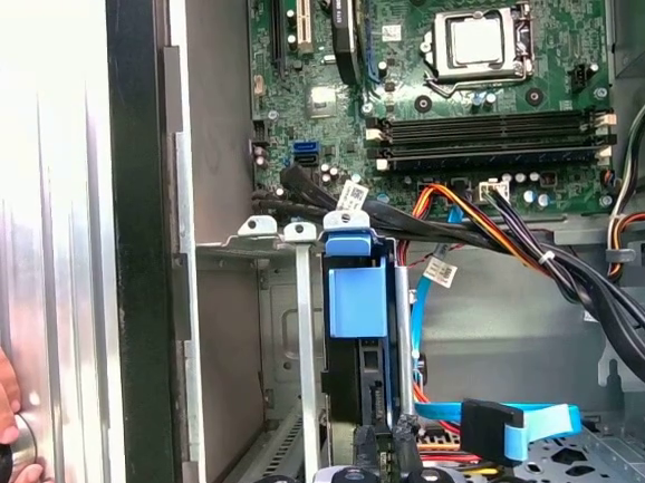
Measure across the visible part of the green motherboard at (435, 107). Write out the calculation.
Physical size ≈ 24.2 cm
Edge pixels: (253, 107), (608, 107)
Apparent size = 608 - 253 = 355 px
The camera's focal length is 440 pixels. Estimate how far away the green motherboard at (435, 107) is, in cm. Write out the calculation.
Distance from the camera = focal length × physical size / apparent size = 440 × 24.2 / 355 = 30.0 cm
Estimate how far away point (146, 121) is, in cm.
15.4
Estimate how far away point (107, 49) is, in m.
0.156
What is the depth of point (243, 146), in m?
0.289
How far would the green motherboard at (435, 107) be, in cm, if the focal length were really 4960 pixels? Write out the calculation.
Distance from the camera = focal length × physical size / apparent size = 4960 × 24.2 / 355 = 338.1 cm
